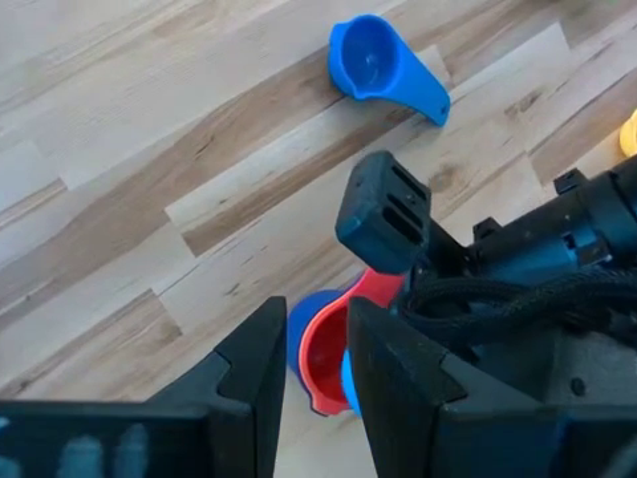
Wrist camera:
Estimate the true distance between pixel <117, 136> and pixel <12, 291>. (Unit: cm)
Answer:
13.1 centimeters
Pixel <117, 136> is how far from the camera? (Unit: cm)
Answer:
29.9 centimeters
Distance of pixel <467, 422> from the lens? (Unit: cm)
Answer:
5.3 centimeters
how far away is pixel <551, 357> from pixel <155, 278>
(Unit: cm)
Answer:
25.7 centimeters
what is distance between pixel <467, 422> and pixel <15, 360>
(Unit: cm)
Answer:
32.9 centimeters
